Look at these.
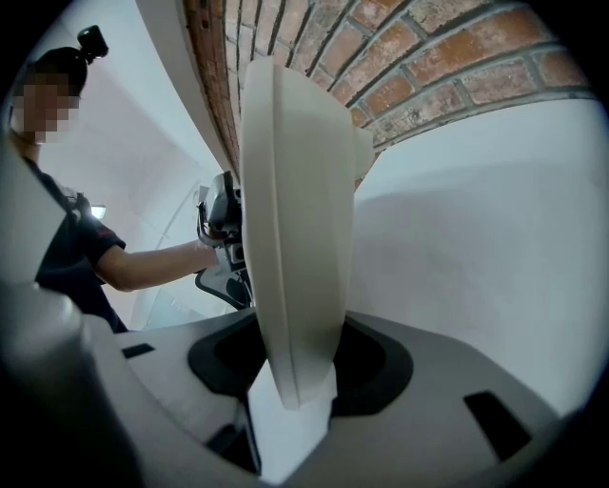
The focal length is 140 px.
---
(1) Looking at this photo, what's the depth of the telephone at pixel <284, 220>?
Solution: 56 millimetres
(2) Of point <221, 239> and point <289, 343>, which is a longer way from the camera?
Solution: point <221, 239>
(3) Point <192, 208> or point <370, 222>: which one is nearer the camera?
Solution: point <370, 222>
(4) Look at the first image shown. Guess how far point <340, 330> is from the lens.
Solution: 74 millimetres
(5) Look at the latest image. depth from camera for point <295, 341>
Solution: 67 millimetres
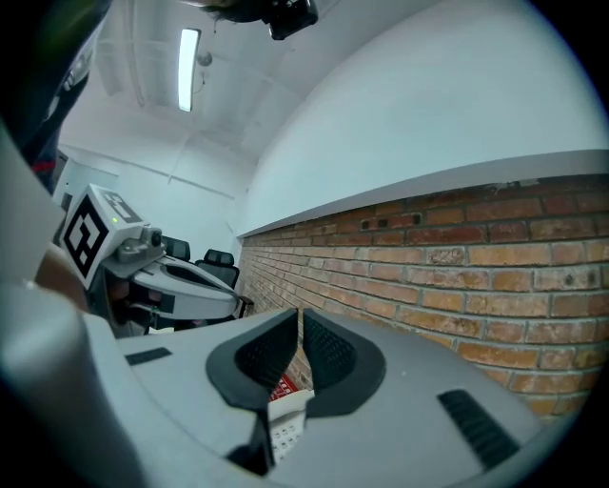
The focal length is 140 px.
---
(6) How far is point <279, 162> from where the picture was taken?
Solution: 1354 millimetres
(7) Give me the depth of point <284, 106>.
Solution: 1572 millimetres
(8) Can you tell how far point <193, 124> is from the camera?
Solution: 1869 millimetres
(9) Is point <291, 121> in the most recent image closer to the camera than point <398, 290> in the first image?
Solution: no
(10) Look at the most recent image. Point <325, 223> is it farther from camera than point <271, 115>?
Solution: no
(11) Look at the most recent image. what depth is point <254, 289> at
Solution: 1388 millimetres
